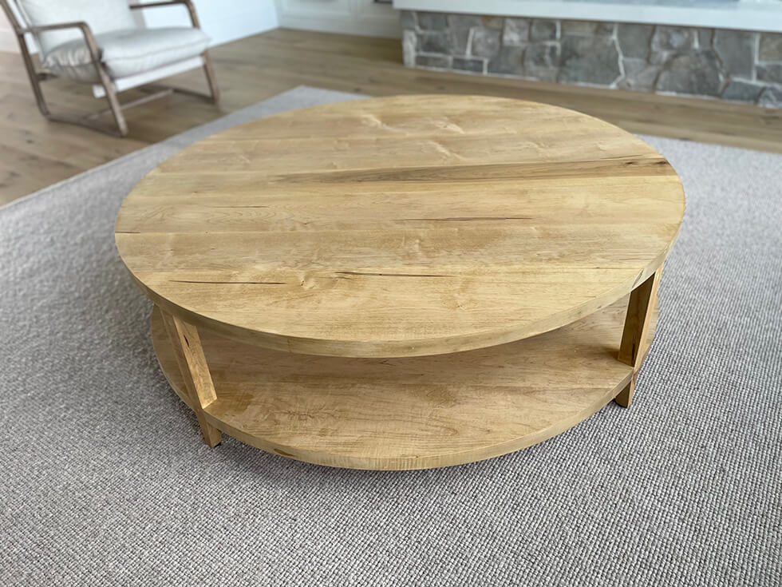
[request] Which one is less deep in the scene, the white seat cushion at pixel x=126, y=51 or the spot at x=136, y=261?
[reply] the spot at x=136, y=261
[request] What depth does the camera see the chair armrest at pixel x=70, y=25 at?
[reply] 3.46 m
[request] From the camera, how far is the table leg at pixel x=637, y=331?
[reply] 1.86 m
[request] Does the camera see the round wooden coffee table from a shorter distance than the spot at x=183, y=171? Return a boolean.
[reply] true
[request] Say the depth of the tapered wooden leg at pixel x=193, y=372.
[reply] 1.82 m
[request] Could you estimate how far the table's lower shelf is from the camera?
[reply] 1.86 m
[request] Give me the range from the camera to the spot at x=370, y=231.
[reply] 1.86 m
